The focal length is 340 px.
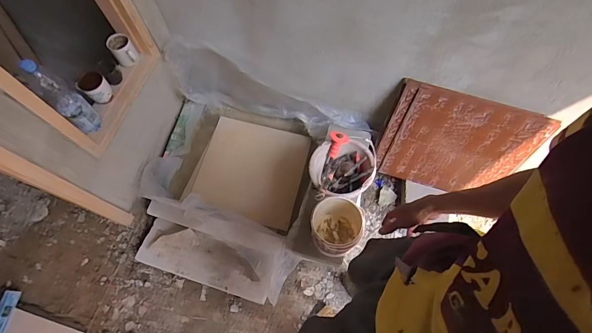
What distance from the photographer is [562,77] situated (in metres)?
1.082

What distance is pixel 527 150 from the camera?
1.329 meters

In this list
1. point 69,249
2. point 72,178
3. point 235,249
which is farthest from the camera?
point 69,249

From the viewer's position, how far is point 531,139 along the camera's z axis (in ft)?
4.225

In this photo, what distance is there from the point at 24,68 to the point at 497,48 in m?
1.414

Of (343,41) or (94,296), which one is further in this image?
(94,296)

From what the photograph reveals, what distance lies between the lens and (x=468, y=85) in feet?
3.990

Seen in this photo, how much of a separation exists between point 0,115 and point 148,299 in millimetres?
1033

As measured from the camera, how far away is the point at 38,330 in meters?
1.450

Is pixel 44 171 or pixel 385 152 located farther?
pixel 385 152

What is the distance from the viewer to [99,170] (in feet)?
4.166

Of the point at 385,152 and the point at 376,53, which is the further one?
the point at 385,152

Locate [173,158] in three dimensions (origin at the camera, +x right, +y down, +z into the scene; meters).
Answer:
(-0.622, -0.042, 1.706)

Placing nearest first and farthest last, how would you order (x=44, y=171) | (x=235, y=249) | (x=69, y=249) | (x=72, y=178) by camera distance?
1. (x=44, y=171)
2. (x=72, y=178)
3. (x=235, y=249)
4. (x=69, y=249)

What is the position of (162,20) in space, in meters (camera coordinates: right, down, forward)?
(-0.535, -0.589, 1.348)

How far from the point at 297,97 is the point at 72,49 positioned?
1340mm

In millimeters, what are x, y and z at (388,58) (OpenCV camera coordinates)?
(344, -403, 1246)

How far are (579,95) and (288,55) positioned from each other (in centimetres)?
101.7

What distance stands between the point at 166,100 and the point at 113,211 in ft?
1.765

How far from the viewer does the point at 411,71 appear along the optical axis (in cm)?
125.7

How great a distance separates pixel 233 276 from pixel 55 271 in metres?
0.873

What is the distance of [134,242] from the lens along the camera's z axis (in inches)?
65.51

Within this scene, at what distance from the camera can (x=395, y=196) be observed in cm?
171.6
